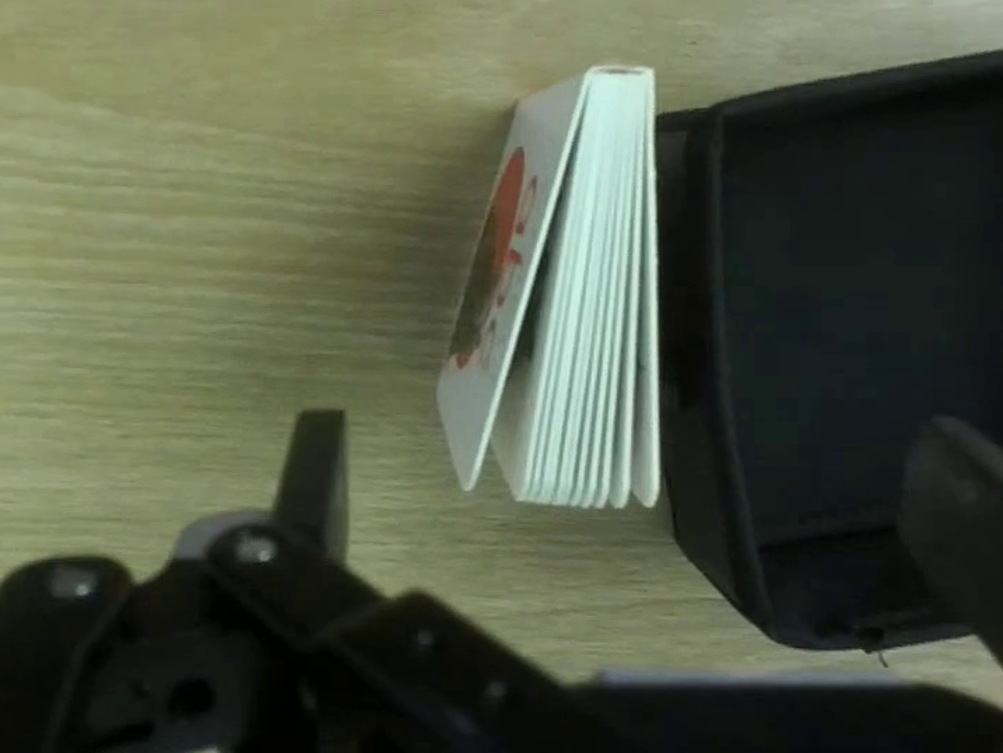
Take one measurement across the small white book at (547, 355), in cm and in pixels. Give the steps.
True size ≈ 9.5 cm
Opposite edges: (543, 91), (550, 504)
Size in the image = √((550 − 543)² + (504 − 91)²) = 413 px
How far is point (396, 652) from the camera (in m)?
0.09
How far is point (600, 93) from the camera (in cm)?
19.8
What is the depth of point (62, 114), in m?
0.29
